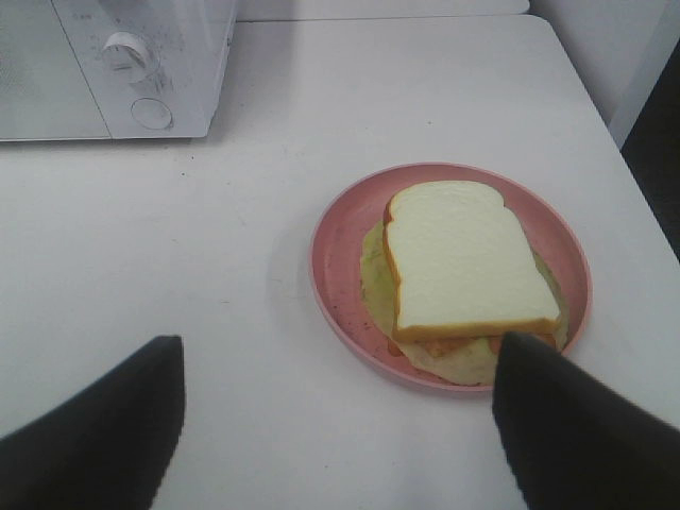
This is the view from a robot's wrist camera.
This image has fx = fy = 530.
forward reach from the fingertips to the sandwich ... 0.23m
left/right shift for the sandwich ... 0.08m to the right
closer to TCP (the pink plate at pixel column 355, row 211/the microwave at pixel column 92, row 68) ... the pink plate
